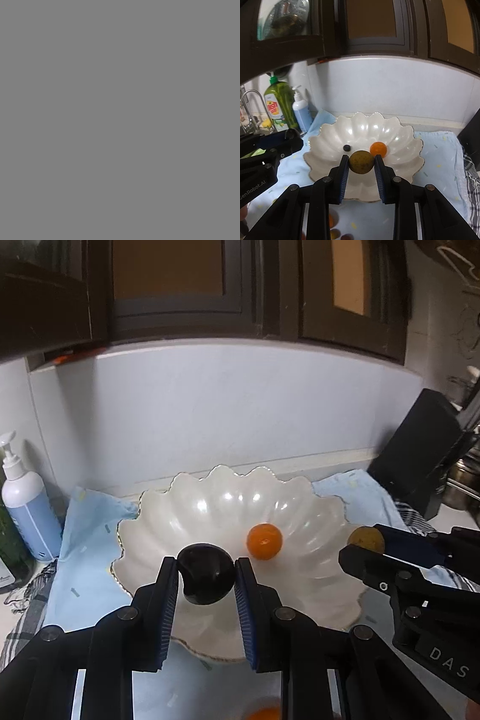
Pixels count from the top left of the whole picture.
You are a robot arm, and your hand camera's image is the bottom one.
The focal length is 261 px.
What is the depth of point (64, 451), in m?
0.309
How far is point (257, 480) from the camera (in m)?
0.379
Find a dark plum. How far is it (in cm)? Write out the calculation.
Pixel: (206, 574)
Endpoints: (200, 543), (214, 603)
Size in the image = sqrt((214 - 200)^2 + (603 - 543)^2) = 62 px
Real size: about 2.8 cm
Distance from the camera = focal length * real size / size in the image = 261 * 2.8 / 62 = 11.8 cm
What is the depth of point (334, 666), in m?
0.058
